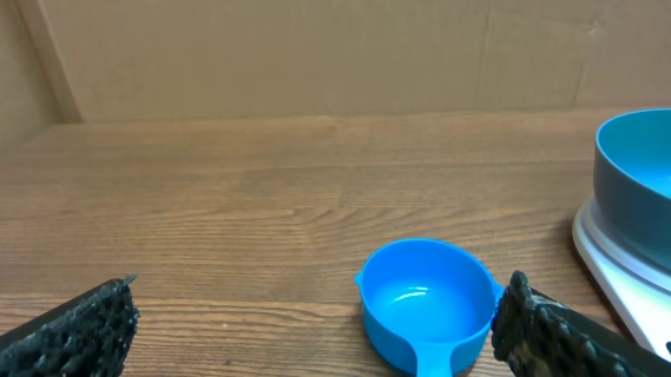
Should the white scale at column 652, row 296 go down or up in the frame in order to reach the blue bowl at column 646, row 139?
up
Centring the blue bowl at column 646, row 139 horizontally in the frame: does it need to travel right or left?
left
